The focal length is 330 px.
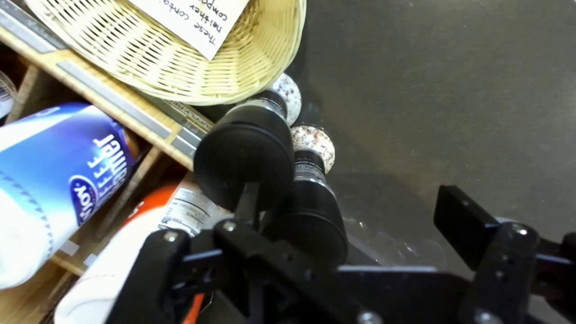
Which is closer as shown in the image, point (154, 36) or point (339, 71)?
point (154, 36)

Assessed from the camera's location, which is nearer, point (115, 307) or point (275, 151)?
point (115, 307)

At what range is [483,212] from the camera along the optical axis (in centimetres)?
13.1

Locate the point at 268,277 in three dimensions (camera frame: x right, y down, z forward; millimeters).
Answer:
(-5, 31, 89)

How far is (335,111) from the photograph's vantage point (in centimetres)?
31.8

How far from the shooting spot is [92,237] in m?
0.278

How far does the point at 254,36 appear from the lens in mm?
285

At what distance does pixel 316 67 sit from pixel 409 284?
9.55 inches

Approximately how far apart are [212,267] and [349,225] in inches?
11.09

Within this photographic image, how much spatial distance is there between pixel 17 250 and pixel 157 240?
11.6 centimetres

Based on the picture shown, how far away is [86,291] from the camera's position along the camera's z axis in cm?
17.6

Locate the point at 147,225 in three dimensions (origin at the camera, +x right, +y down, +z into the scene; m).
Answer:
(-0.094, 0.042, 0.220)

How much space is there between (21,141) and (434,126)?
31.9cm

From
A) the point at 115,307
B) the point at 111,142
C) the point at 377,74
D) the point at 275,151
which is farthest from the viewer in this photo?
the point at 377,74

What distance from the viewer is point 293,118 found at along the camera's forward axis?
311 millimetres

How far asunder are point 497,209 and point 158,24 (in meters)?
0.385

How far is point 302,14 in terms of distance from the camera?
238 mm

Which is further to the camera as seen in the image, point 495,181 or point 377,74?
point 495,181

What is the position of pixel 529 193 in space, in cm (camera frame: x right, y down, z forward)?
(25.5, 3.3, 34.9)

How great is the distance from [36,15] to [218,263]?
243 millimetres

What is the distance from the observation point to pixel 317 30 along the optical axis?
28.8cm

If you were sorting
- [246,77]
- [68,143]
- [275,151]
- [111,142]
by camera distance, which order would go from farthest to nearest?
[246,77] → [111,142] → [68,143] → [275,151]

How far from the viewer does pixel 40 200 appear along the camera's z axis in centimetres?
16.9
